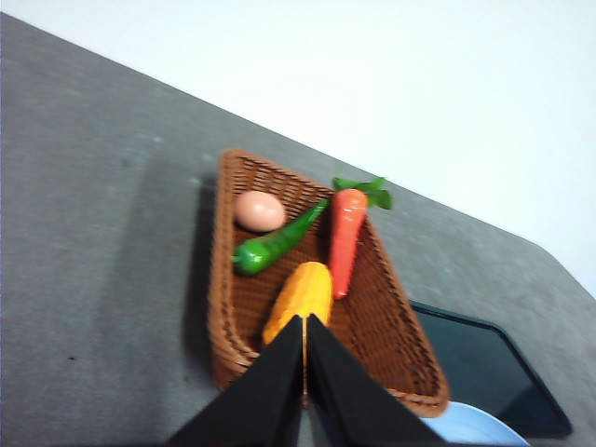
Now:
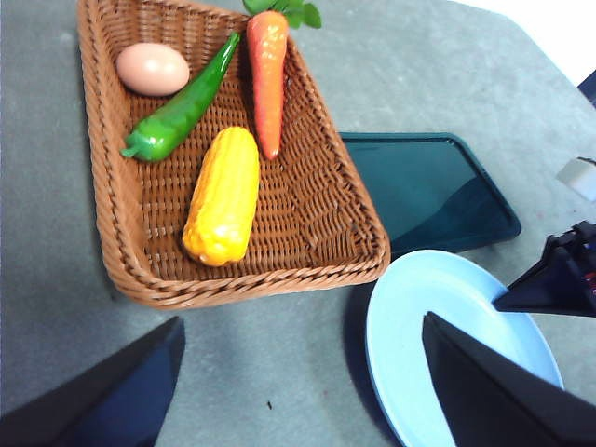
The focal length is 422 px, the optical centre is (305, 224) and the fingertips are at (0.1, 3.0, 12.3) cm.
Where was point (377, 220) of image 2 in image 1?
[436, 363]
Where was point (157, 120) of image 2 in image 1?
[259, 242]
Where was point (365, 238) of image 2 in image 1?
[424, 379]
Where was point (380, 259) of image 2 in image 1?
[439, 398]
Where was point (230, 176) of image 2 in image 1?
[310, 293]
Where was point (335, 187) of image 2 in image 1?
[396, 330]
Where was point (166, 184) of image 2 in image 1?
[249, 296]
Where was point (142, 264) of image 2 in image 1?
[238, 335]
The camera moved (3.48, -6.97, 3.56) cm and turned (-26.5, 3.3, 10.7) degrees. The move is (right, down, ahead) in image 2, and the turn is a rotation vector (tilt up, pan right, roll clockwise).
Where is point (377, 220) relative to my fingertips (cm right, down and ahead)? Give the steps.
Same point in image 1: (436, 363)
Lens distortion: small
With the camera's turn undone = (436, 363) rotated by (26.5, -3.3, -10.7) degrees = (411, 140)
Disparity in y = 140 - 220 = -80 px
Pixels from centre = 140 - 224 = -84 px
Depth = (focal length * move down - pixels from centre * move ahead) / disparity = (422 * (-6.97) - (-84) * 3.56) / (-80) = (-2941.34 - (-299.04)) / (-80) = -2642.3 / (-80) = 33.0 cm
Right of the camera = (x - centre x) * depth / focal length = (377 - 305) * 33.0 / 422 = 5.6 cm
Down from the camera = (y - centre y) * depth / focal length = (220 - 224) * 33.0 / 422 = -0.3 cm
Offset = (right, down, depth) - fingertips = (5.6, -0.3, 33.0) - (0.1, 3.0, 12.3) = (5.5, -3.3, 20.7) cm
Between the fingers? no
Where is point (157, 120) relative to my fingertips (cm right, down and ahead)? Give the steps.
Same point in image 1: (259, 242)
Lens distortion: small
With the camera's turn undone = (259, 242) rotated by (26.5, -3.3, -10.7) degrees = (214, 48)
Disparity in y = 48 - 120 = -72 px
Pixels from centre = 48 - 224 = -176 px
Depth = (focal length * move down - pixels from centre * move ahead) / disparity = (422 * (-6.97) - (-176) * 3.56) / (-72) = (-2941.34 - (-626.56)) / (-72) = -2314.78 / (-72) = 32.1 cm
Right of the camera: about -11.1 cm
Down from the camera: about -7.8 cm
Offset = (right, down, depth) - fingertips = (-11.1, -7.8, 32.1) - (0.1, 3.0, 12.3) = (-11.2, -10.8, 19.8) cm
Between the fingers? no
